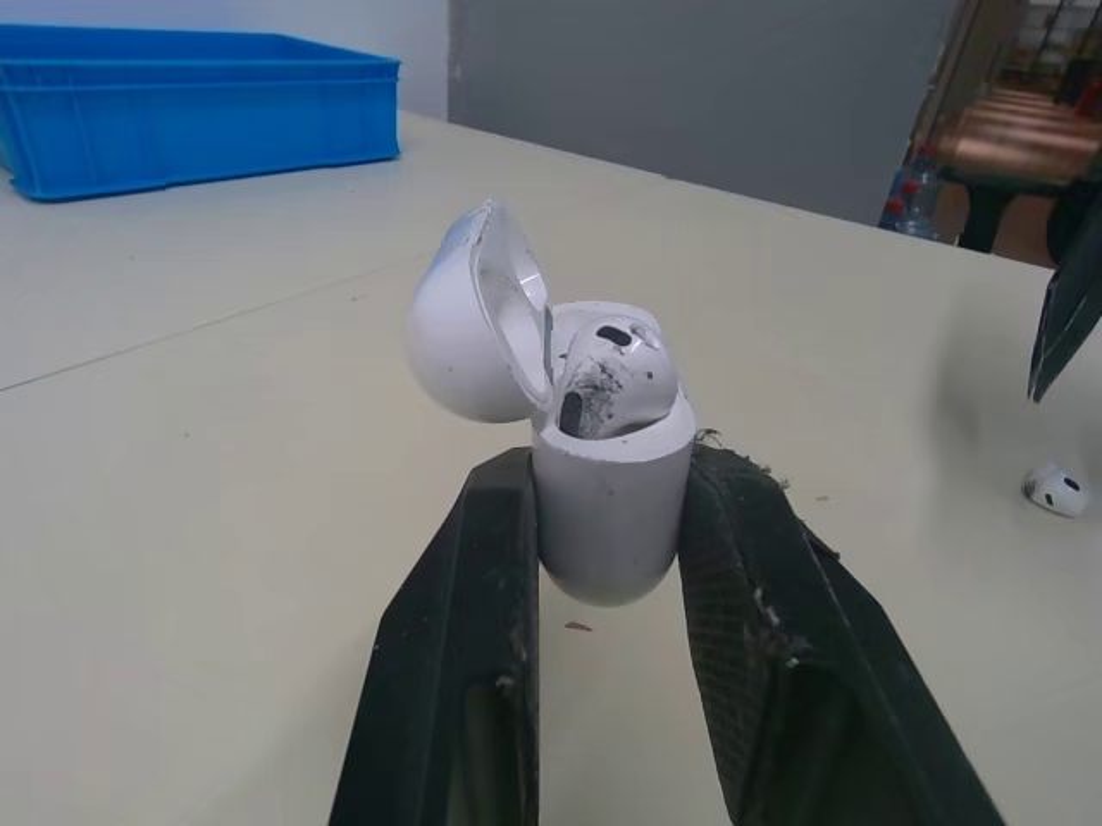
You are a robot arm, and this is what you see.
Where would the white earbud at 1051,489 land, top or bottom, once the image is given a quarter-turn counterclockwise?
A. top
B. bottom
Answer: A.
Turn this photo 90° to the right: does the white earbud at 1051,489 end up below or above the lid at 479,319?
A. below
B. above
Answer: A.
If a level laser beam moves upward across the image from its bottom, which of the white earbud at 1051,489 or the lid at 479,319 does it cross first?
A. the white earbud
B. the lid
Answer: A.
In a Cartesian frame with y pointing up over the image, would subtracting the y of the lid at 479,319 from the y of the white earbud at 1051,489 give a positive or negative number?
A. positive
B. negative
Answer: B.
